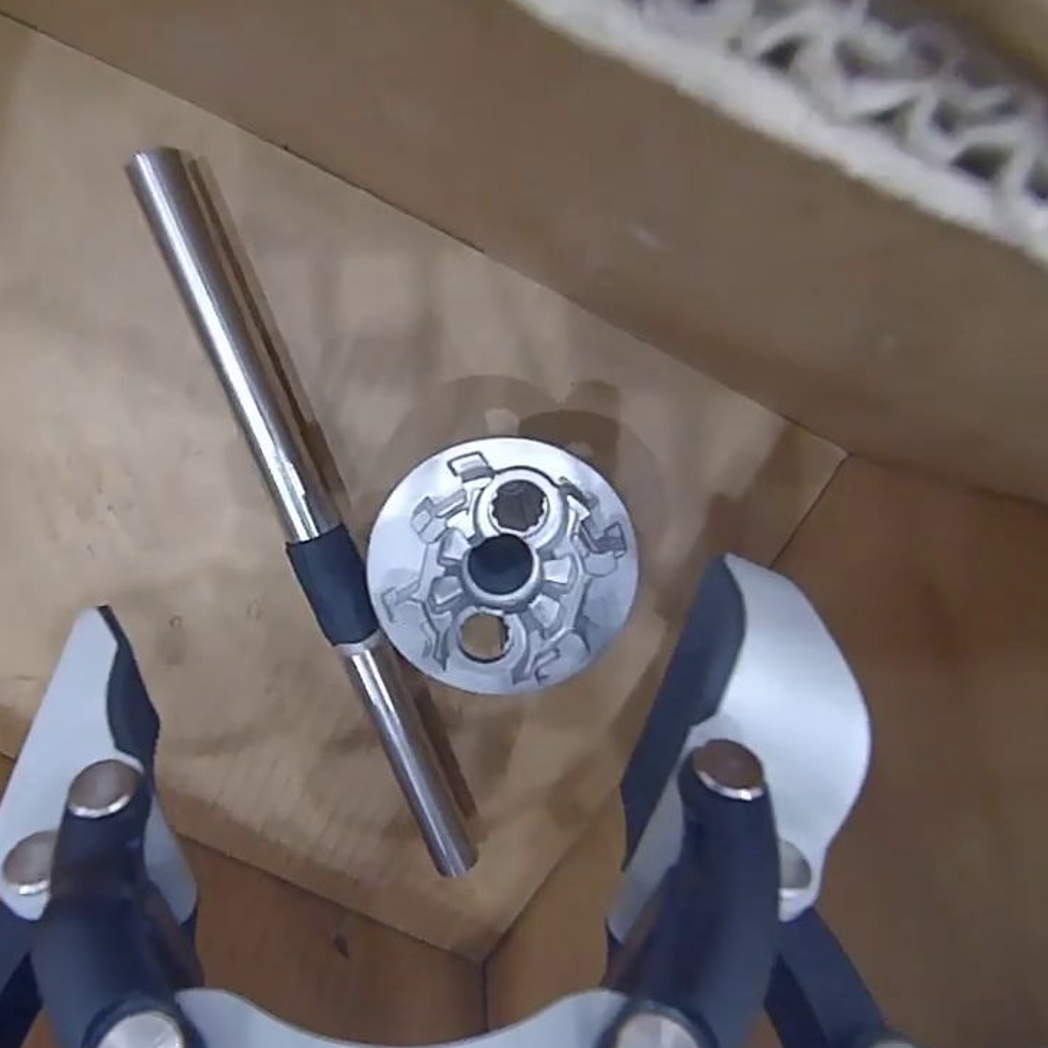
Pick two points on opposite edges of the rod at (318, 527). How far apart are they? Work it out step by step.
Actual size: about 23.0 cm
Opposite edges: (158, 148), (465, 873)
Apparent size = sqrt((465 - 158)^2 + (873 - 148)^2) = 787 px
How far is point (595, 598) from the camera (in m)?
0.156
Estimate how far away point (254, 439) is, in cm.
19.0
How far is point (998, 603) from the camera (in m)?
0.131
